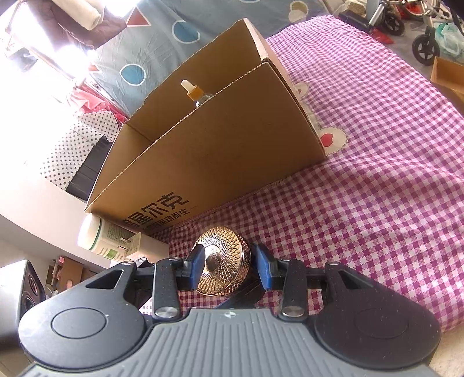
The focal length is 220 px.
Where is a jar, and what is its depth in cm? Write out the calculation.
Position in the image: (223, 258)
Edge pixels: (223, 226), (223, 295)
Span in the image = 295 - 226 = 69 px
Actual span ≈ 4.5 cm
Distance from the camera = focal length × actual span / span in the image = 220 × 4.5 / 69 = 14.3 cm
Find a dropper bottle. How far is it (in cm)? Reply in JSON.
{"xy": [193, 93], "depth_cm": 26.5}
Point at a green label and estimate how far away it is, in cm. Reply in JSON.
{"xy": [111, 253], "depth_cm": 25.0}
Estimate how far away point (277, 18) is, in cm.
101.1
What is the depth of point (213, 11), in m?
0.986
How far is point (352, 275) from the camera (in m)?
0.076
